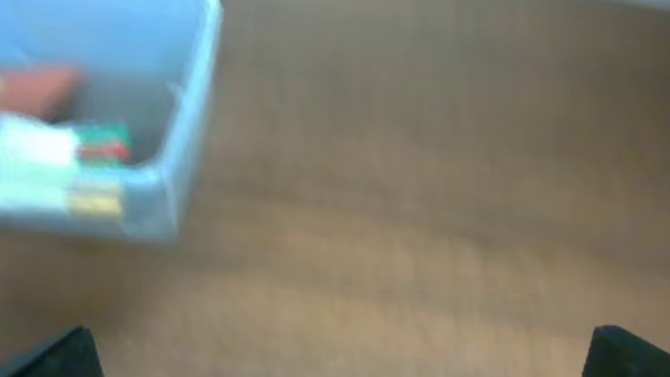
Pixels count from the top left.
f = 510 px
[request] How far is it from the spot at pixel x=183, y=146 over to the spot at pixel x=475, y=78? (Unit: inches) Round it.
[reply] 12 in
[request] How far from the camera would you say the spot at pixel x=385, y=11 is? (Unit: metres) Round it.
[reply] 0.56 m
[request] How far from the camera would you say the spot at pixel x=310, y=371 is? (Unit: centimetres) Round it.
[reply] 34 cm
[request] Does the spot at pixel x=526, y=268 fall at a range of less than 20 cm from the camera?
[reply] no
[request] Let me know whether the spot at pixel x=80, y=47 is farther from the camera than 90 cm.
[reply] no
